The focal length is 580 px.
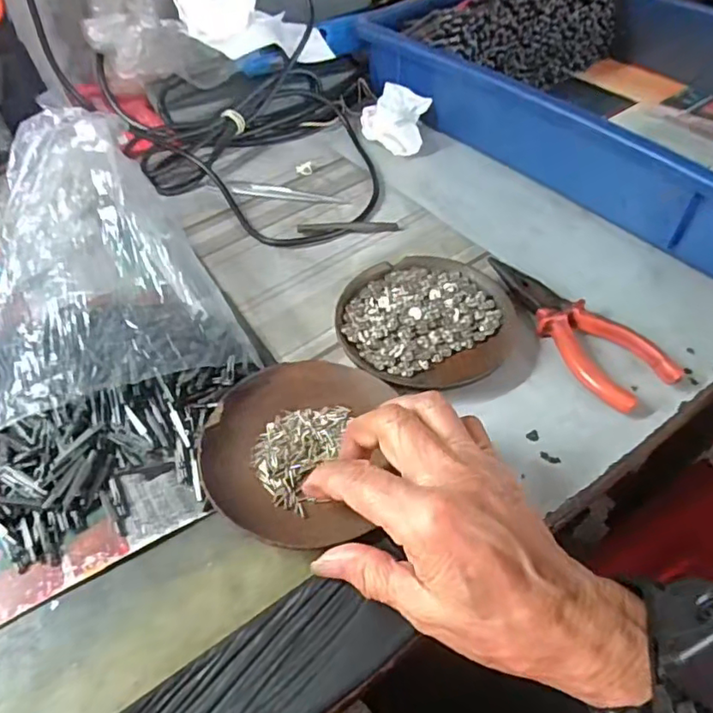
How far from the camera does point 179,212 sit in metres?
0.483

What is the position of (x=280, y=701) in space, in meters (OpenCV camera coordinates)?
(-0.032, 0.144, 0.242)

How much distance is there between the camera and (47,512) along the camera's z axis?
0.980 feet

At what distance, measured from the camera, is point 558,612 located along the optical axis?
21.9cm

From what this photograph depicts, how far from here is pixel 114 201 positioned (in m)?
0.374

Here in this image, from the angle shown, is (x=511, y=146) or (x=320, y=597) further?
(x=511, y=146)

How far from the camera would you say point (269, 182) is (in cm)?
50.7

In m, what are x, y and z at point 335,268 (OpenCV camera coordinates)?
(-0.016, -0.066, 0.433)

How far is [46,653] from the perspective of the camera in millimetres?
261

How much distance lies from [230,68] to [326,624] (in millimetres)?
487

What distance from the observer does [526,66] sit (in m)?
0.573

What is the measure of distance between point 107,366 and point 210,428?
7.4 cm

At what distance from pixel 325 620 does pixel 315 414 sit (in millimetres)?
113

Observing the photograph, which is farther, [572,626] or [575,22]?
[575,22]

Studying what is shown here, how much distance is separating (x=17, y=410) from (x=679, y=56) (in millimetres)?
700

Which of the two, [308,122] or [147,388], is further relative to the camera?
[308,122]

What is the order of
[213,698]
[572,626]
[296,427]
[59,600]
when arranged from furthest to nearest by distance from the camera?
[296,427], [59,600], [213,698], [572,626]

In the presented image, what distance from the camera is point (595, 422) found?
34.3 centimetres

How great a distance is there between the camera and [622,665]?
0.213 m

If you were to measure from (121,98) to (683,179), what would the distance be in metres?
0.521

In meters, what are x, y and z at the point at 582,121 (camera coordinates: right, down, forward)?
(0.169, -0.176, 0.433)

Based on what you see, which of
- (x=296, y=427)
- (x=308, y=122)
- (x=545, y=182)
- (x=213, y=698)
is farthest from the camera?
(x=308, y=122)

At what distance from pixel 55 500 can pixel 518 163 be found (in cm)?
44.1
